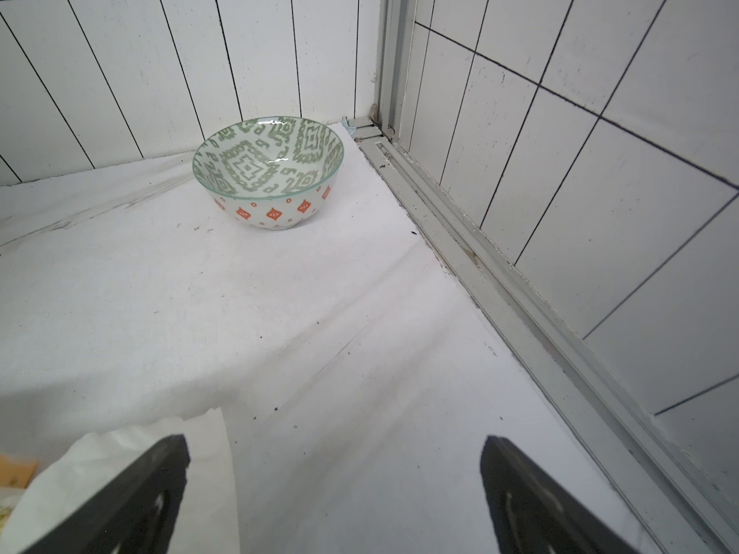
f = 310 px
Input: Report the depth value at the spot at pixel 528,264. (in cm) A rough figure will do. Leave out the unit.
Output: 30
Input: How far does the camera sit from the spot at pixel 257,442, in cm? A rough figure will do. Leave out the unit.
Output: 16
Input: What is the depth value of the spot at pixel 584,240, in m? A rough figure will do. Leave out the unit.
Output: 0.26
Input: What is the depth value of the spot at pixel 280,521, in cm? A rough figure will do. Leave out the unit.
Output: 14
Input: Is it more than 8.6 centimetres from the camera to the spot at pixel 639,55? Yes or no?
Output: yes
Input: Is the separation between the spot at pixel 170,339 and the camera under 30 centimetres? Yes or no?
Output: yes
